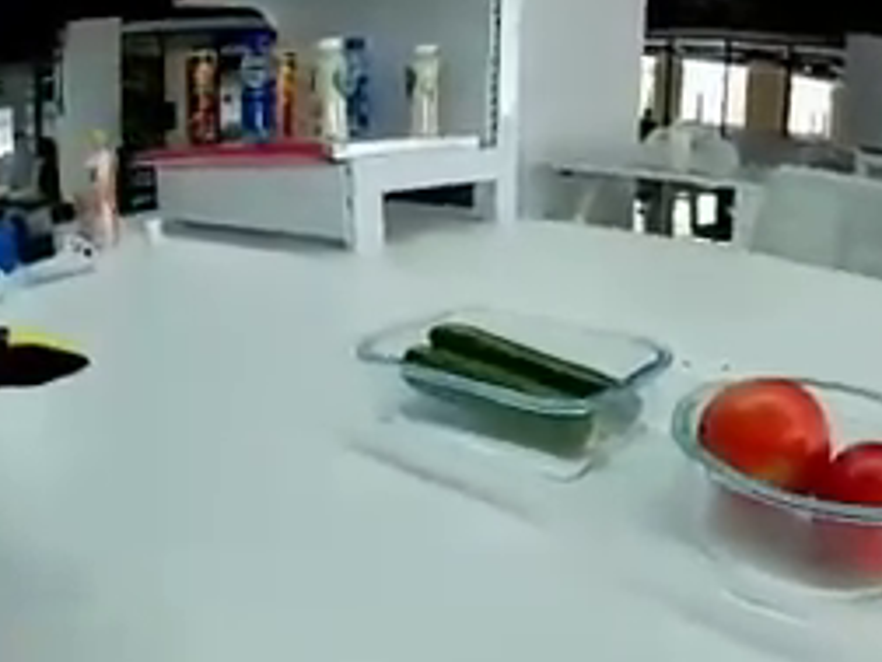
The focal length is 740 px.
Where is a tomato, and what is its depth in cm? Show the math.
Pixel: (761, 429)
Endpoints: (714, 400), (827, 456)
Apparent size = √((827 − 714)² + (456 − 400)²) = 126 px
Physical size ≈ 6.9 cm
Distance from the camera = focal length × physical size / apparent size = 740 × 6.9 / 126 = 40.5 cm
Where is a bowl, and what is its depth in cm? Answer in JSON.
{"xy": [799, 541], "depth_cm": 39.7}
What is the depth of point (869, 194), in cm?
109.8
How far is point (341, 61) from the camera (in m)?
1.05
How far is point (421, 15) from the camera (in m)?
1.23
